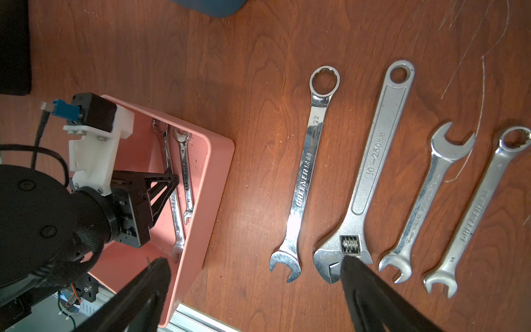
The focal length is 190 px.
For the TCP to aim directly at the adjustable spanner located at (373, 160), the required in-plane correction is 12.3 centimeters to the right and 0.1 centimeters up.
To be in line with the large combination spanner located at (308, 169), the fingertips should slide 5.7 centimeters to the right.
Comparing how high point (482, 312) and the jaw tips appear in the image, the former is lower.
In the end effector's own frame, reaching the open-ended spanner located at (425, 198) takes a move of 17.4 centimeters to the right, 2.9 centimeters down and 10.0 centimeters forward.
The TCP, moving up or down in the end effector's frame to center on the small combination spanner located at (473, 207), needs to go 3.0 centimeters down.
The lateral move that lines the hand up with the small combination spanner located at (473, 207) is 21.2 centimeters to the right.
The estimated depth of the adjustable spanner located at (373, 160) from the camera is 20.3 centimeters.
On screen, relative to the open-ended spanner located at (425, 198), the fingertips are lower.
